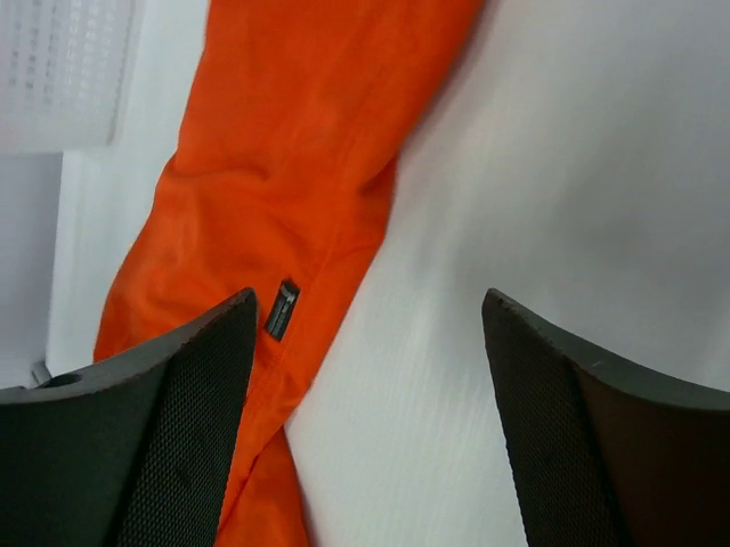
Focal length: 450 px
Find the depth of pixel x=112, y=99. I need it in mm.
About 492 millimetres from the camera.
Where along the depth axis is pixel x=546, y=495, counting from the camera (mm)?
Around 95 millimetres.
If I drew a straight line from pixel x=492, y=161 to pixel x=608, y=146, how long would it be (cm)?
Approximately 4.6 centimetres.
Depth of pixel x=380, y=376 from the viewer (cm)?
Somewhere near 22.8 centimetres.
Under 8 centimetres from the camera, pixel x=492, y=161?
no
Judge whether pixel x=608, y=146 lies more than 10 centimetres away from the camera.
yes
